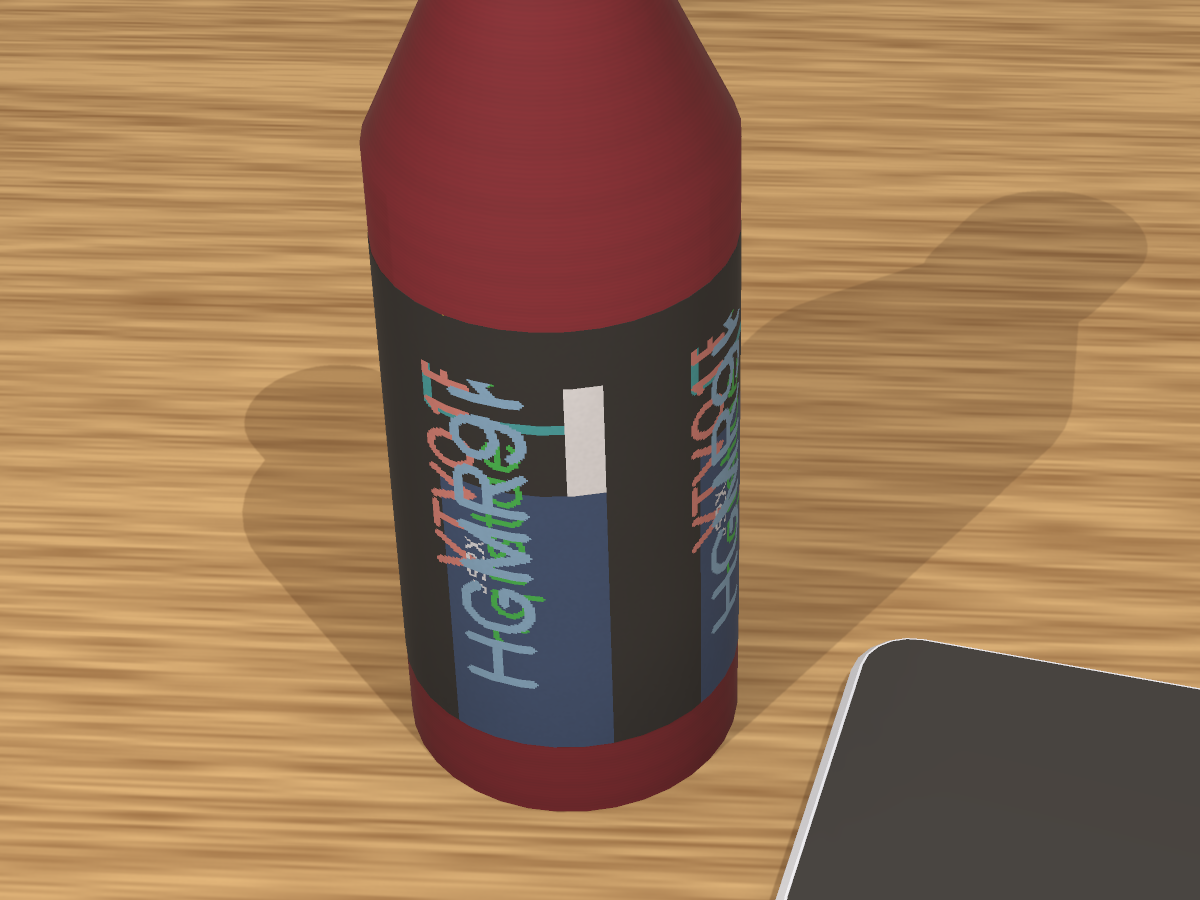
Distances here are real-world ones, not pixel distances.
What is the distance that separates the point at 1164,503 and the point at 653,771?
12.1 centimetres

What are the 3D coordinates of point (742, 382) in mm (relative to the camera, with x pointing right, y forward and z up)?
(28, 549, 13)

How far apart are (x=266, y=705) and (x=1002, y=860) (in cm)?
13.0

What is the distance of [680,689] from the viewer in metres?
0.451

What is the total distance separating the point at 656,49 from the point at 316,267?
0.207 meters

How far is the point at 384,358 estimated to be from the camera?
42.4cm

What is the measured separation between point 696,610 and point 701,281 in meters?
0.063

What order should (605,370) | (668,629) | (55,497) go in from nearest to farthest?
1. (605,370)
2. (668,629)
3. (55,497)

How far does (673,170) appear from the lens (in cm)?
39.2

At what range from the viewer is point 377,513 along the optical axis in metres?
0.521

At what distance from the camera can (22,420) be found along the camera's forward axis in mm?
546

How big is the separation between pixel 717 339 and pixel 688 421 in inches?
0.52

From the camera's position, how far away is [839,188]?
0.602 metres

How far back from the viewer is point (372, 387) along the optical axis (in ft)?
1.808

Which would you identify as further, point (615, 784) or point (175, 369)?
point (175, 369)

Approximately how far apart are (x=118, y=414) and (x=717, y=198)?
0.611 feet

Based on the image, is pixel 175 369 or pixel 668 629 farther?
pixel 175 369

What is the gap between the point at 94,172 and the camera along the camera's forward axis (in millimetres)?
615

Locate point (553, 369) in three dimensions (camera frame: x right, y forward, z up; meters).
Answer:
(-0.007, 0.402, 0.012)

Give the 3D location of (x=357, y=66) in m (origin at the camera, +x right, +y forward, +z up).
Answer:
(-0.056, 0.648, 0.089)

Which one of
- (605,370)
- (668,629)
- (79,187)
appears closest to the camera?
(605,370)

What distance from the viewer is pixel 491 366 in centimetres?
40.4
